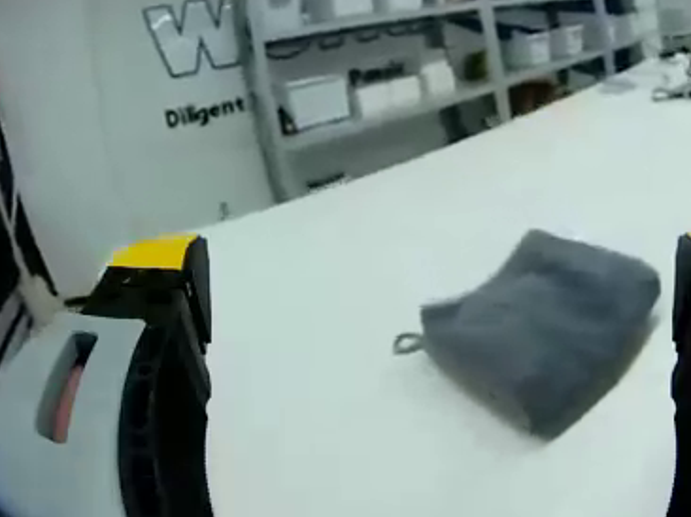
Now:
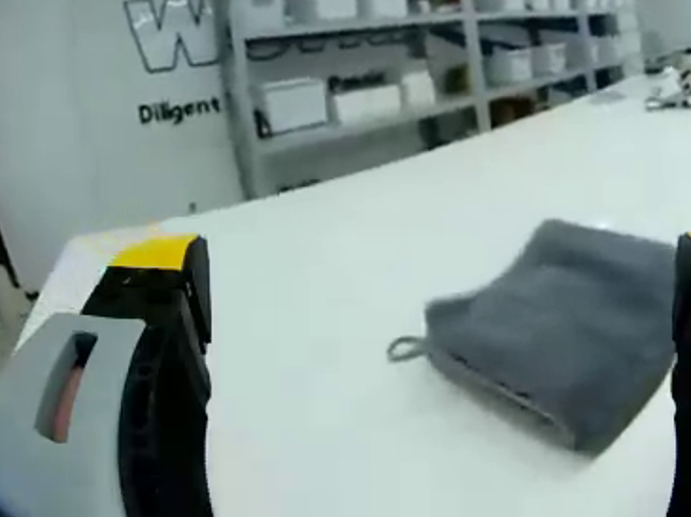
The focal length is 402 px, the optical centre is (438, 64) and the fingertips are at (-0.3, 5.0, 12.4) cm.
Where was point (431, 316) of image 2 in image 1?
[425, 317]
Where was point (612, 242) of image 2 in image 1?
[585, 253]
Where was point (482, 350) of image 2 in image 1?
[469, 348]
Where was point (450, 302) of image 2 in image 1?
[441, 306]
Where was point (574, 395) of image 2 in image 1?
[535, 386]
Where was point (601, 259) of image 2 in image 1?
[574, 269]
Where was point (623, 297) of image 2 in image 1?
[590, 302]
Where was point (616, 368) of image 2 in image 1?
[568, 363]
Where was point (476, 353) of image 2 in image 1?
[464, 351]
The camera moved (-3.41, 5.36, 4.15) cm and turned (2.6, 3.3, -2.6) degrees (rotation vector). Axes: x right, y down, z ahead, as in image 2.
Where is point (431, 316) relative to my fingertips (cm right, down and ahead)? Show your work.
In image 1: (425, 317)
Lens distortion: too large to triangulate
Estimated depth ≈ 25.7 cm
Right of the camera ≈ -0.5 cm
Down from the camera ≈ 18.8 cm
Offset = (right, down, depth) − fingertips = (-0.5, 18.8, 25.7) − (-0.3, 5.0, 12.4) = (-0.2, 13.8, 13.3) cm
Would closing now pinch that exact spot? no
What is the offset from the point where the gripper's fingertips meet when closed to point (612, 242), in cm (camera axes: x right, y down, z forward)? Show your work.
In image 1: (585, 253)
Lens distortion: significant, but it mostly cancels in the depth
With the camera's turn undone = (585, 253) rotated by (-2.6, -3.3, 2.6) degrees = (553, 278)
Disparity in x = 553 − 612 = -59 px
Pixels from centre = 553 − 438 = 115 px
Depth = (focal length × move right − pixels from centre × move ahead) ÷ disparity = (402 × (-3.41) − 115 × 4.15) ÷ (-59) = (-1370.82 − 477.25) ÷ (-59) = -1848.07 ÷ (-59) = 31.3 cm
Right of the camera ≈ 15.7 cm
Down from the camera ≈ 16.1 cm
Offset = (right, down, depth) − fingertips = (15.7, 16.1, 31.3) − (-0.3, 5.0, 12.4) = (16.0, 11.1, 18.9) cm
Would closing now pinch that exact spot? no
